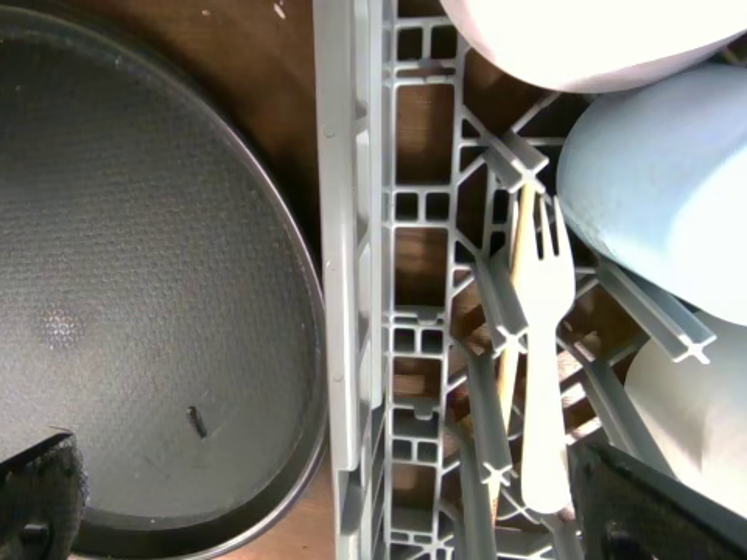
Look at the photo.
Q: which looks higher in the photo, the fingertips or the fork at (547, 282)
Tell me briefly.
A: The fork at (547, 282) is higher in the photo.
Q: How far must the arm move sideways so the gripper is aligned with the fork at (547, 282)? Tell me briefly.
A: About 0.091 m to the right, I think.
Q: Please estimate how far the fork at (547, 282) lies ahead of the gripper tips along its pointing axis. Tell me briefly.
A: 0.116 m more.
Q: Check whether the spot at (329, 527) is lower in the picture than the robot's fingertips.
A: Yes.
